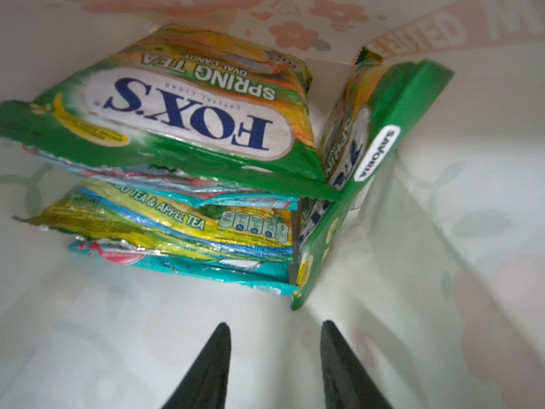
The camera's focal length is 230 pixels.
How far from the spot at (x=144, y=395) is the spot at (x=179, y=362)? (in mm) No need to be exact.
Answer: 20mm
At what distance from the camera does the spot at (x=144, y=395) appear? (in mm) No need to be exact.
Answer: 121mm
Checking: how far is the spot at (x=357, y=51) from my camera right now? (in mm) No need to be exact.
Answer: 182mm
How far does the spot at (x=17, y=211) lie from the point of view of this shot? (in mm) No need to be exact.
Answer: 115mm
